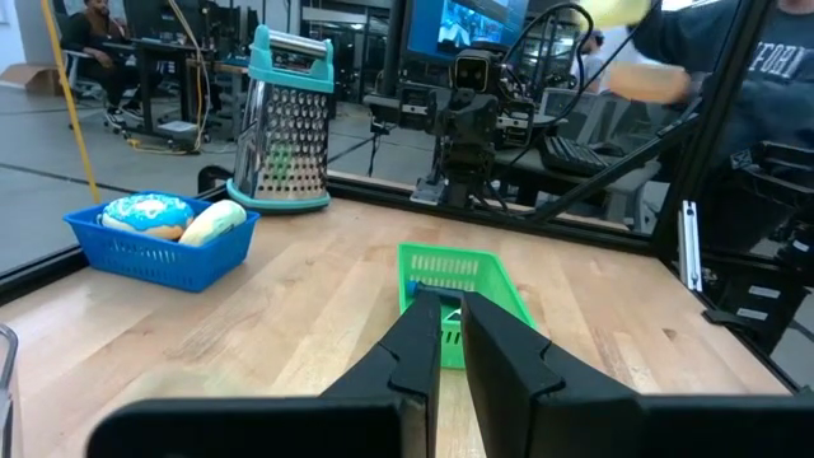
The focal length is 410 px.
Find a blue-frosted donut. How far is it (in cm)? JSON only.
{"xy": [148, 213], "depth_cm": 42.5}
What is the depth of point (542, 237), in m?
0.722
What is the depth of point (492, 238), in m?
0.681
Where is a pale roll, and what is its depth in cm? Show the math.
Pixel: (211, 219)
Endpoints: (179, 240), (241, 206)
Span in the image = √((241 - 179)² + (240 - 206)²) = 71 px
Actual span ≈ 7.1 cm
Depth = focal length × actual span / span in the image = 410 × 7.1 / 71 = 41.0 cm
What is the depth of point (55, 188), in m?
2.708
